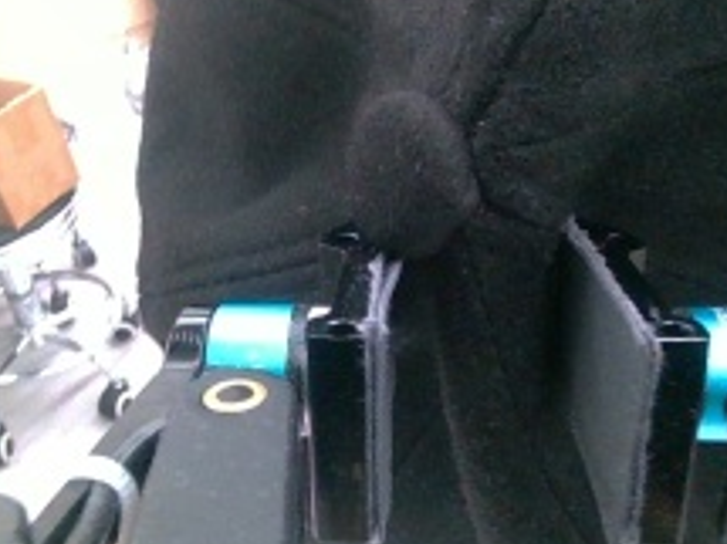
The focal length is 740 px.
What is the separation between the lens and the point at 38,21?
8.583 feet

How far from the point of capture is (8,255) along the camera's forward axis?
45.65 inches

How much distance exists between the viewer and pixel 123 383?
1.427 metres

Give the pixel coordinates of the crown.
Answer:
[705,62]

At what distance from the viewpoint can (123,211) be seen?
6.679 ft

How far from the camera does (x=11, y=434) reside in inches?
54.40

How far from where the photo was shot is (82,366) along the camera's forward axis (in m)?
1.477

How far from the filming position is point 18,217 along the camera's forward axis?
1.172 m

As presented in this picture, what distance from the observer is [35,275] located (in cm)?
150.2
